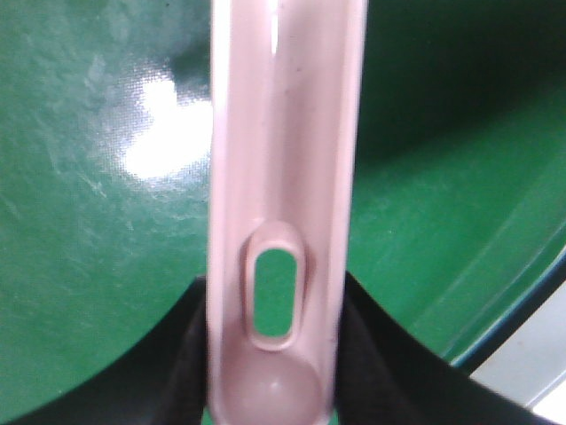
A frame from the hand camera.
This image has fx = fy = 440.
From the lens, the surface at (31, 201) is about 19.0 cm away.
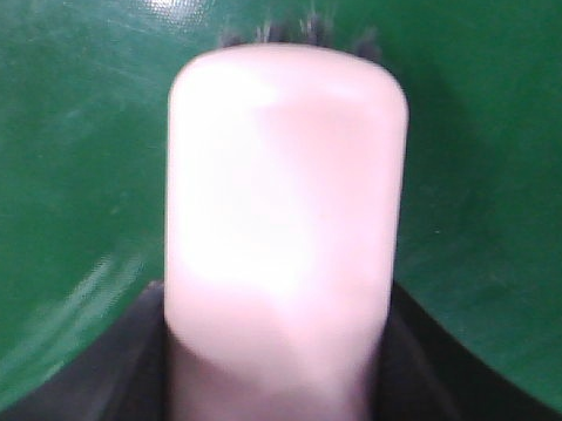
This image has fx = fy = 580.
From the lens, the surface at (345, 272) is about 10.3 cm away.
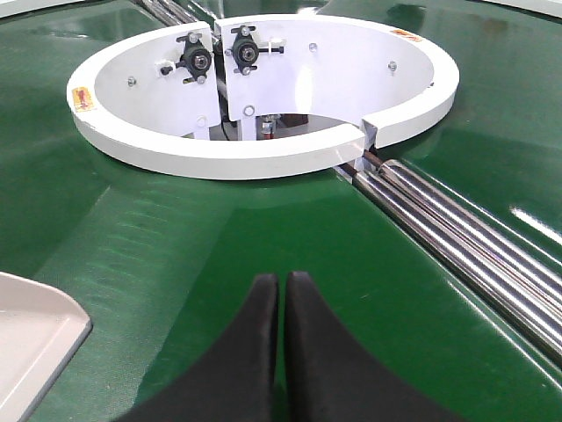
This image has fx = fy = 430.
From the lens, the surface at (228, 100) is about 104.7 cm away.
